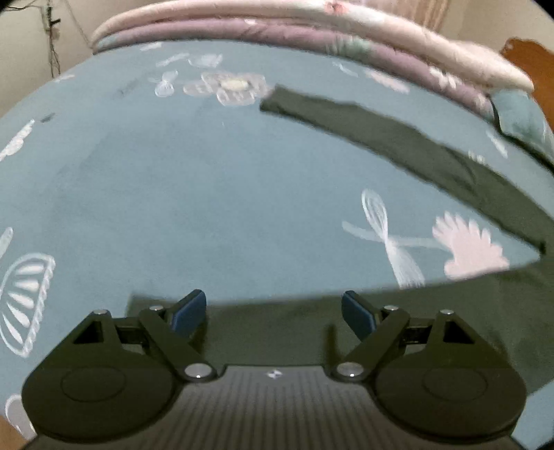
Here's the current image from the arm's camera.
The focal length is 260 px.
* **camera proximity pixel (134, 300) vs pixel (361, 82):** pixel (134, 300)
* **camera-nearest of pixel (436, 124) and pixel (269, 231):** pixel (269, 231)
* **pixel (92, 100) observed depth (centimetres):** 37
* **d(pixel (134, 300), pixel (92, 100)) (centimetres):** 46
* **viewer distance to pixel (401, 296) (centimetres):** 20
